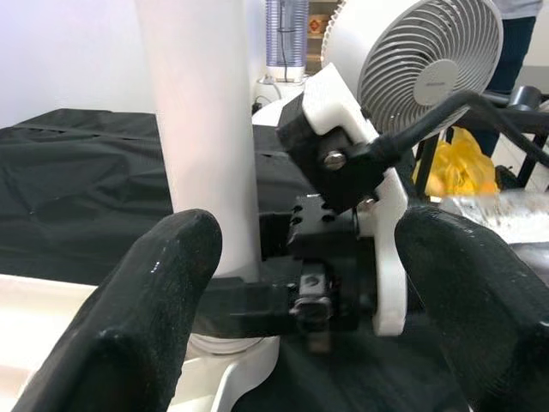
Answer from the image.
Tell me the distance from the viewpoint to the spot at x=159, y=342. ~6.1 cm
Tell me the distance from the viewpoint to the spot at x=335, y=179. ~13.2 cm
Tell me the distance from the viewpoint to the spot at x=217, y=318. ~14.2 cm
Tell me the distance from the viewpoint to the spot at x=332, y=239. ~14.7 cm
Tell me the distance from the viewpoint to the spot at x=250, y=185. ~16.7 cm
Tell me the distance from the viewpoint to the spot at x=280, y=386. ~18.4 cm
